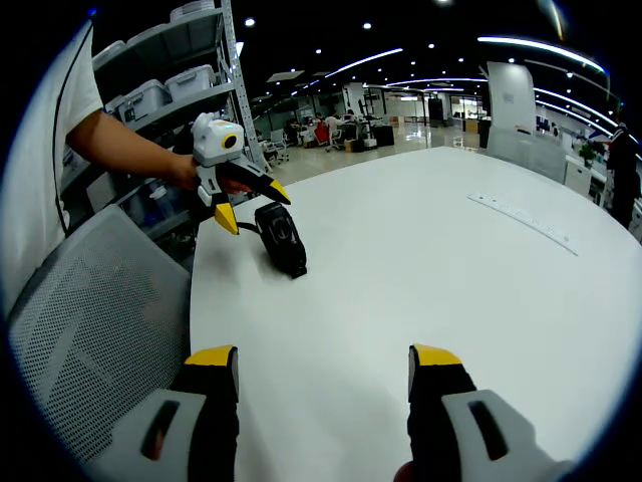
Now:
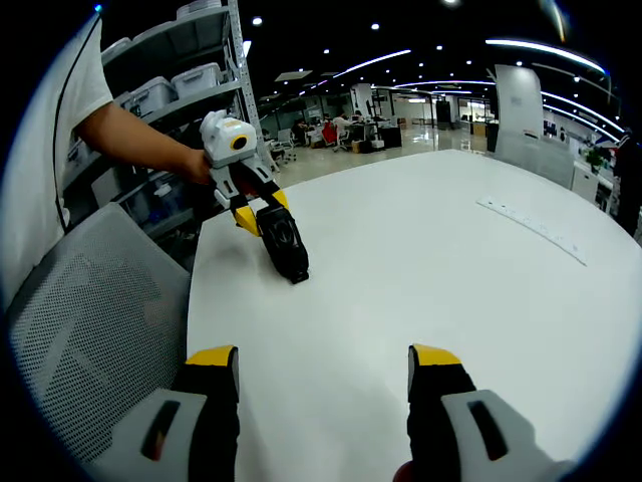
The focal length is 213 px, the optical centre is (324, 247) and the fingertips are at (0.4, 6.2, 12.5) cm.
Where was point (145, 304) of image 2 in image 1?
[147, 305]
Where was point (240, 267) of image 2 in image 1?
[239, 265]
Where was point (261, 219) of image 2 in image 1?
[260, 217]
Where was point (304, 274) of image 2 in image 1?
[302, 269]
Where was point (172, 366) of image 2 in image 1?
[174, 364]
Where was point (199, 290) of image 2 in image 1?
[199, 290]
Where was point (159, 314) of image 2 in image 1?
[161, 314]
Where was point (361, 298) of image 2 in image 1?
[358, 293]
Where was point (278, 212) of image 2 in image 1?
[276, 210]
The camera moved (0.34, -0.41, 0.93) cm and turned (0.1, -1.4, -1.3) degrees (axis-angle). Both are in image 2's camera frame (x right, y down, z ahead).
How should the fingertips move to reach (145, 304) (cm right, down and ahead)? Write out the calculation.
In image 1: (147, 305)
Lens distortion: too large to triangulate
Depth ≈ 19.7 cm
Right of the camera ≈ -23.4 cm
Down from the camera ≈ 7.4 cm
From the fingertips = (right, down, depth) − fingertips = (-23.4, 7.4, 19.7) − (0.4, 6.2, 12.5) = (-23.8, 1.2, 7.2) cm
If I closed now, would that point be between the fingertips? no
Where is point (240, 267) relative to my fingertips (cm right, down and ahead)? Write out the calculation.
In image 1: (239, 265)
Lens distortion: small
Corrected for the turn = (239, 265) rotated by (-0.1, 1.4, 1.3) degrees = (245, 263)
Shift in x = 245 − 240 = 5 px, too small to triangulate
Depth ≈ 32.5 cm
Right of the camera ≈ -13.7 cm
Down from the camera ≈ 3.2 cm
From the fingertips = (right, down, depth) − fingertips = (-13.7, 3.2, 32.5) − (0.4, 6.2, 12.5) = (-14.1, -3.0, 20.0) cm
If I closed now, would that point be between the fingertips? no
